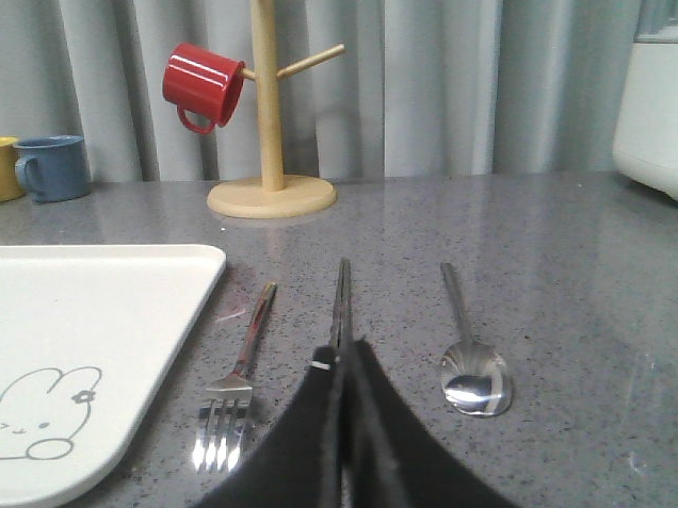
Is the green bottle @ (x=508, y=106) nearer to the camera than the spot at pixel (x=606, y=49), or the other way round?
not found
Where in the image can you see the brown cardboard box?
can't see any brown cardboard box
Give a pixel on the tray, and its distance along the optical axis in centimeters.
(x=94, y=318), 35.3 centimetres
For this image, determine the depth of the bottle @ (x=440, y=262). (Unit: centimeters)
not in the image
